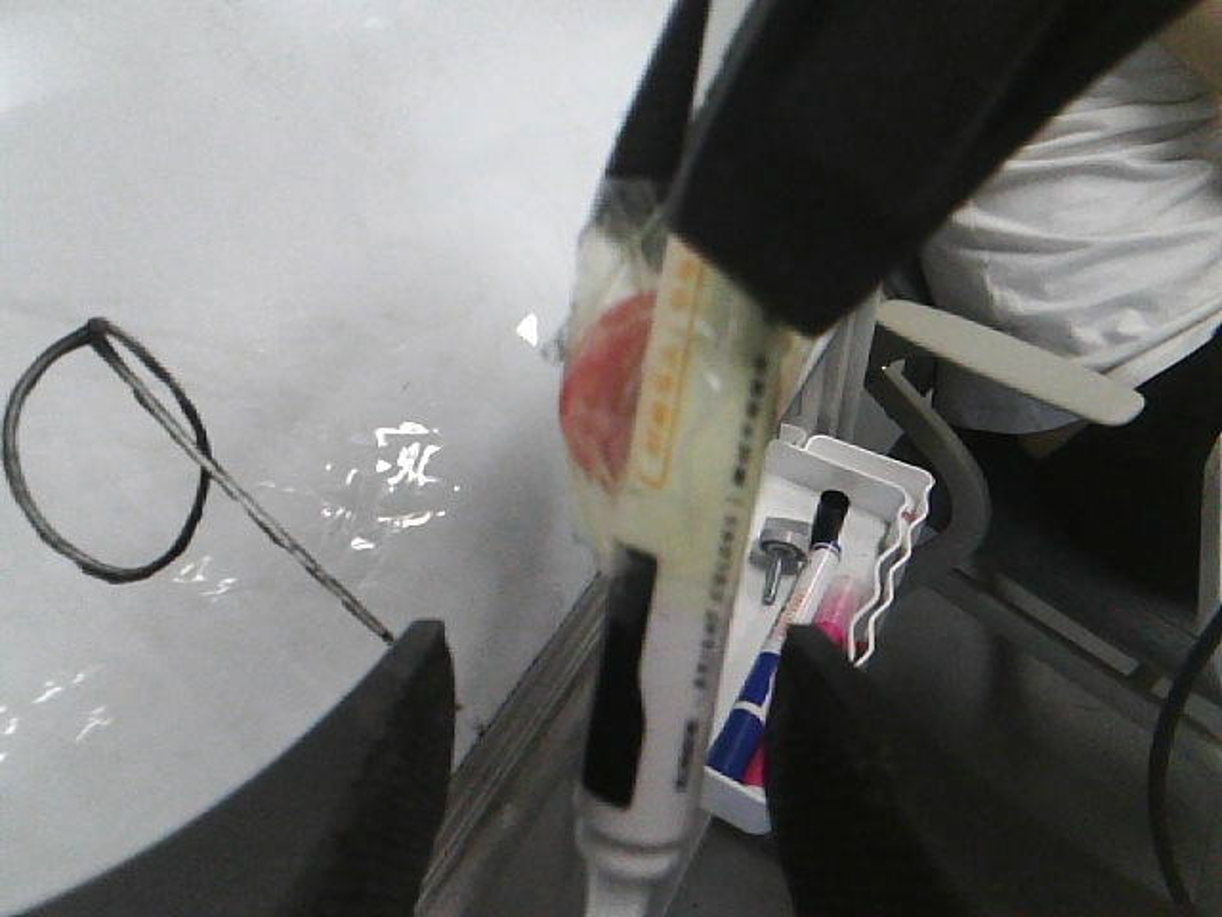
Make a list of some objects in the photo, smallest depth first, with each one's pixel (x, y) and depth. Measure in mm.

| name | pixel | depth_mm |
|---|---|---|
| blue marker | [739, 738] | 401 |
| gray metal screw | [783, 541] | 484 |
| white plastic tray | [888, 497] | 526 |
| gray chair | [993, 553] | 925 |

